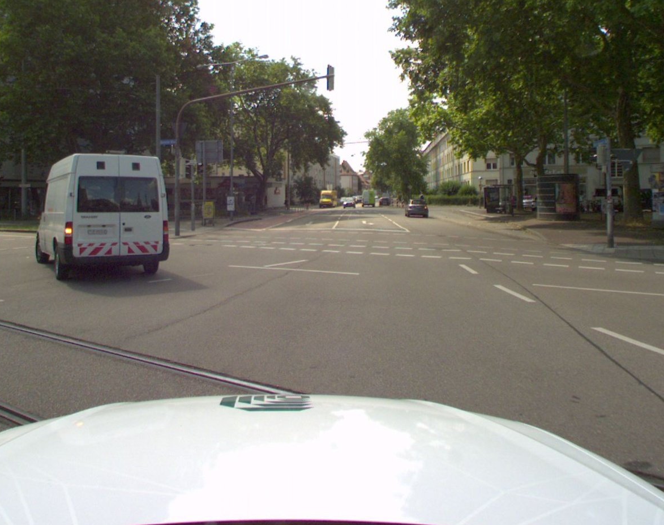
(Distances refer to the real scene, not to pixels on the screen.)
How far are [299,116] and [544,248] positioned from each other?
137 ft

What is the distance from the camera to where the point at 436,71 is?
31.4 meters

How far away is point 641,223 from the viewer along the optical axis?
27.9m

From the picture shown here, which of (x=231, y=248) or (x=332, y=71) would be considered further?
(x=332, y=71)

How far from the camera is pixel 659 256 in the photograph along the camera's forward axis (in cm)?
1489

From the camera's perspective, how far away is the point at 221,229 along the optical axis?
86.3 ft

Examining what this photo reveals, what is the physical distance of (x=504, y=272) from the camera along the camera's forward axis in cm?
1121

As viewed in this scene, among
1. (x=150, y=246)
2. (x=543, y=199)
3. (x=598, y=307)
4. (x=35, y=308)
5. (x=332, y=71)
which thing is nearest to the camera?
(x=35, y=308)

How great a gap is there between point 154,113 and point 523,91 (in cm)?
2334

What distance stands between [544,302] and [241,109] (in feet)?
177

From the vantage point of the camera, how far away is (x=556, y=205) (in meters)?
34.7

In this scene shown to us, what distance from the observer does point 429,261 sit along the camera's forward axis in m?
12.9

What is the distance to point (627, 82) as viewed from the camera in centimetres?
2811

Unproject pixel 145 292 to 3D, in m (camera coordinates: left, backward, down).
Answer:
(3.02, -8.62, 0.48)

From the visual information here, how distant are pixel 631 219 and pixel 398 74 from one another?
14.5m

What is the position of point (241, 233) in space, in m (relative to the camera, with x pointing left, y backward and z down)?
(4.03, -23.55, -1.24)

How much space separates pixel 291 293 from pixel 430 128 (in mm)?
36161

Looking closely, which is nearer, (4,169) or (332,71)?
(332,71)

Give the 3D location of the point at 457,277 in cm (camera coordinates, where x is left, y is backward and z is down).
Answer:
(-218, -1046, 21)

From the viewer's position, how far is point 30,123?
32.9 meters

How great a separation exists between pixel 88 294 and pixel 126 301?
128 centimetres

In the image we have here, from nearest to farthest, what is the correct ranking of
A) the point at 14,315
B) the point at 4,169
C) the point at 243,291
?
1. the point at 14,315
2. the point at 243,291
3. the point at 4,169
